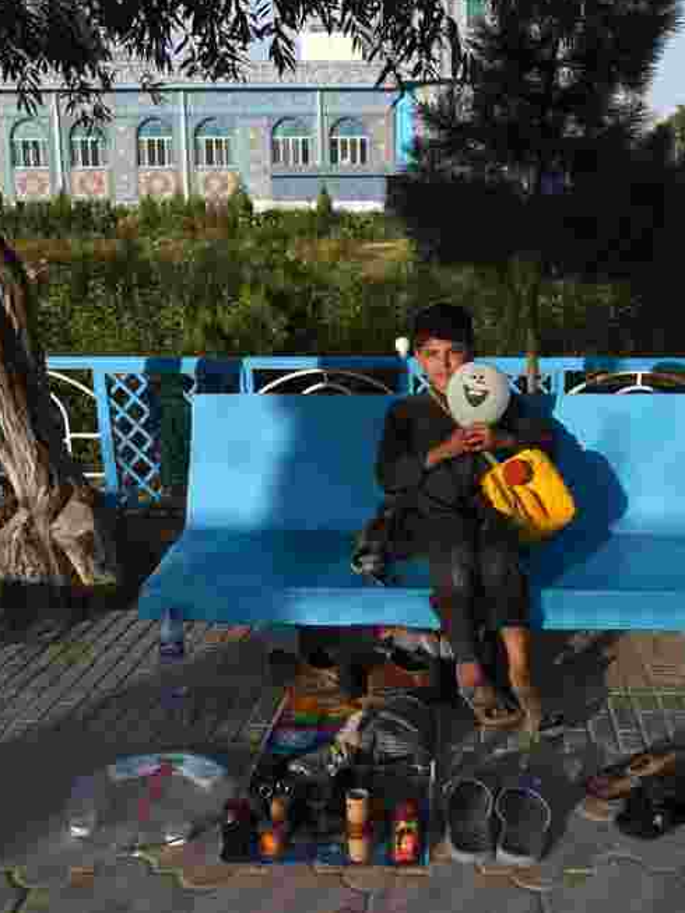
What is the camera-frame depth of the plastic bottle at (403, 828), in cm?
274.8
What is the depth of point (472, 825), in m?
2.867
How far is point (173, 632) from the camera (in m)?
3.621
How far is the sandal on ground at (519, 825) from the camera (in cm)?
285.7
